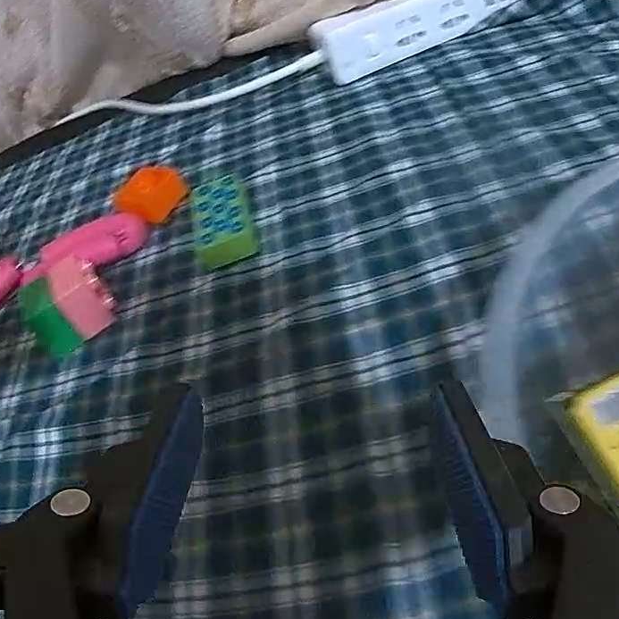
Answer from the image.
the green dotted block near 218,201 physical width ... 3.1 cm
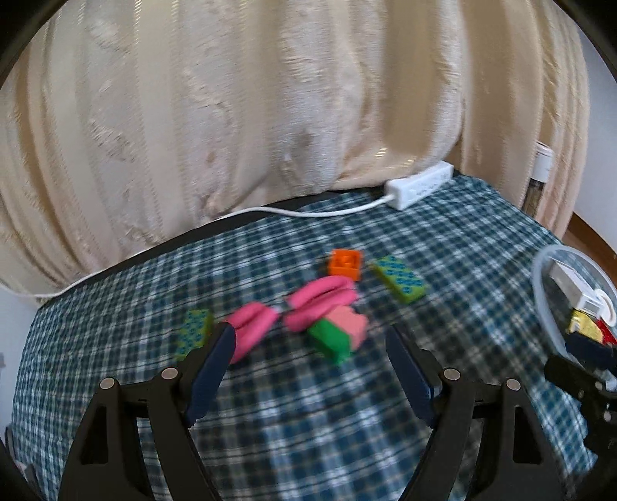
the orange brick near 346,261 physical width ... 3.6 cm
